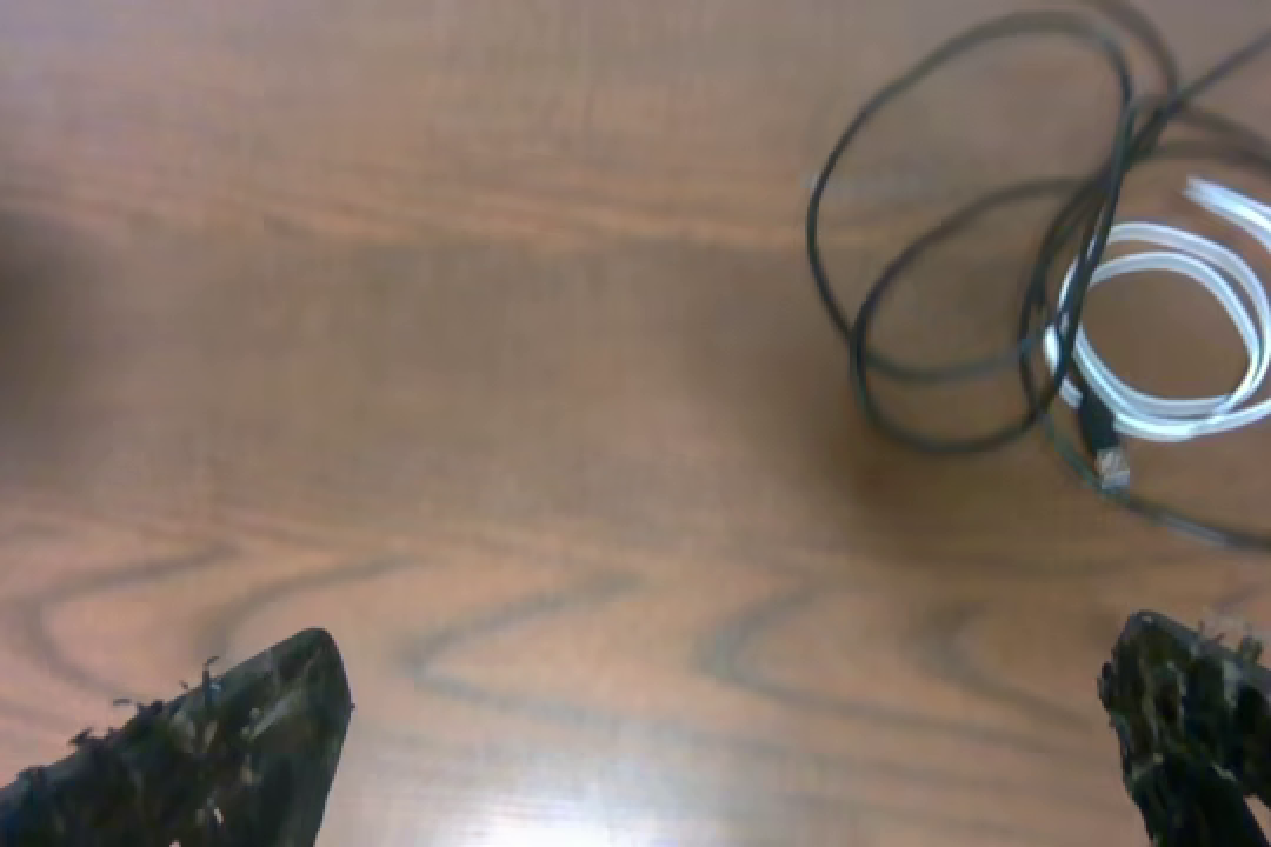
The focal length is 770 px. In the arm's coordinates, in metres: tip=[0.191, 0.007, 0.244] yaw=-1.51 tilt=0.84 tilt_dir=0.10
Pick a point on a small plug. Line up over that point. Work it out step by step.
Small plug: at (1095, 415)
Going straight down, the gripper lands at: (738, 738)
Error right in the image ≈ 0.171 m
Error up in the image ≈ 0.142 m
Image right, in the arm's axes = (cos(yaw), sin(yaw)) = (cos(-1.51), sin(-1.51)) = (0.061, -0.998)
Image up, in the arm's axes = (-sin(yaw), cos(yaw)) = (0.998, 0.061)
Move = error right × image right + error up × image up = 0.171 × (0.061, -0.998) + 0.142 × (0.998, 0.061) = (0.152, -0.162) m
Goal = tip + move = (0.191, 0.007) + (0.152, -0.162) = (0.343, -0.155) m
Length of the move = √(0.152² + (-0.162)²) = 0.222 m
Already lined up (within 0.02 m)? 0.222 ≥ 0.02, so no
